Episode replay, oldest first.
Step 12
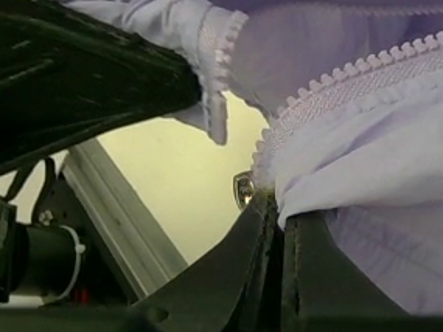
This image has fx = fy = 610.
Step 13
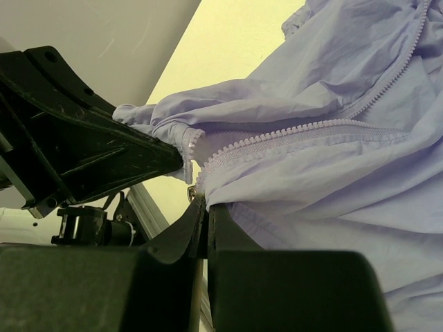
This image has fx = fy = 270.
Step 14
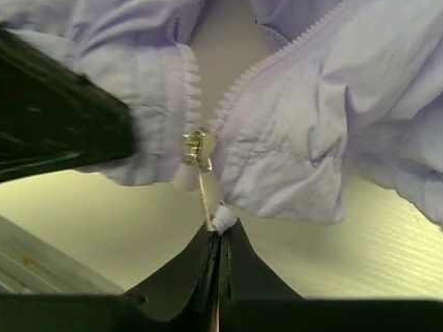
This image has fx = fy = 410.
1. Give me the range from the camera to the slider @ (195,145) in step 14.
The slider @ (195,145) in step 14 is at a depth of 12.0cm.
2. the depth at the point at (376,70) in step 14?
The range from the camera to the point at (376,70) in step 14 is 13.2cm.
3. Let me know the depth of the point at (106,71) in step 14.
The photo places the point at (106,71) in step 14 at a depth of 11.0cm.
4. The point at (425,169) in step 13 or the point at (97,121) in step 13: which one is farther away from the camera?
Of the two, the point at (425,169) in step 13 and the point at (97,121) in step 13, the farther is the point at (425,169) in step 13.
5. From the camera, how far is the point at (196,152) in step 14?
The range from the camera to the point at (196,152) in step 14 is 12.1cm.
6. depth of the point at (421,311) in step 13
The point at (421,311) in step 13 has a depth from the camera of 22.4cm.
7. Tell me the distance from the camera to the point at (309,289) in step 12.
The camera is separated from the point at (309,289) in step 12 by 8.5cm.
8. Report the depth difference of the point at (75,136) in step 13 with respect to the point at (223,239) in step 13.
The distance from the camera to the point at (75,136) in step 13 minus the distance to the point at (223,239) in step 13 comes out to 8.9cm.
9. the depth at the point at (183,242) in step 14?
Seen from the camera, the point at (183,242) in step 14 lies at a depth of 26.3cm.
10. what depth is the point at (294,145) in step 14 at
Relative to the camera, the point at (294,145) in step 14 sits at a depth of 12.2cm.
